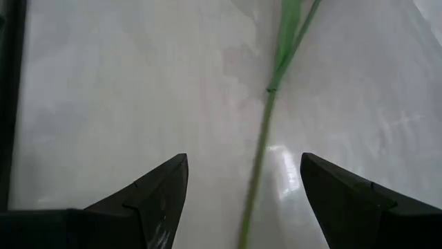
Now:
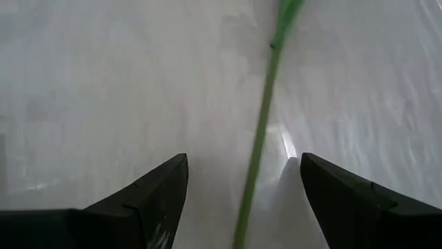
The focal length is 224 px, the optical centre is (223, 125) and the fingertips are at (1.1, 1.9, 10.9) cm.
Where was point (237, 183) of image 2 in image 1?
[238, 193]
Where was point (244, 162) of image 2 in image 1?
[245, 178]
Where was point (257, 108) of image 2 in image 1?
[257, 129]
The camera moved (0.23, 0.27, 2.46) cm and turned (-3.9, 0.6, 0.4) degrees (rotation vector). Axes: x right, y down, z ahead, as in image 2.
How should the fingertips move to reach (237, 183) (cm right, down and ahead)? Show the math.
Same point in image 1: (238, 193)
Lens distortion: small
With the camera's turn undone = (238, 193) rotated by (3.9, -0.6, -0.4) degrees = (236, 177)
Parallax in y = 177 - 183 = -6 px, too small to triangulate
Estimated depth ≈ 11.6 cm
Right of the camera = (x - centre x) * depth / focal length = (237 - 223) * 11.6 / 224 = 0.7 cm
Down from the camera = (y - centre y) * depth / focal length = (183 - 125) * 11.6 / 224 = 3.0 cm
From the fingertips = (right, down, depth) - fingertips = (0.7, 3.0, 11.6) - (1.1, 1.9, 10.9) = (-0.4, 1.1, 0.7) cm
Would closing now pinch that exact spot? maybe
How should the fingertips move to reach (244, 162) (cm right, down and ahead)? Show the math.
Same point in image 1: (245, 178)
Lens distortion: small
With the camera's turn undone = (245, 178) rotated by (3.9, -0.6, -0.4) degrees = (243, 162)
Parallax in x = 243 - 244 = -1 px, too small to triangulate
Estimated depth ≈ 11.9 cm
Right of the camera = (x - centre x) * depth / focal length = (244 - 223) * 11.9 / 224 = 1.1 cm
Down from the camera = (y - centre y) * depth / focal length = (162 - 125) * 11.9 / 224 = 2.0 cm
From the fingertips = (right, down, depth) - fingertips = (1.1, 2.0, 11.9) - (1.1, 1.9, 10.9) = (0.0, 0.1, 1.0) cm
Would closing now pinch that exact spot? maybe
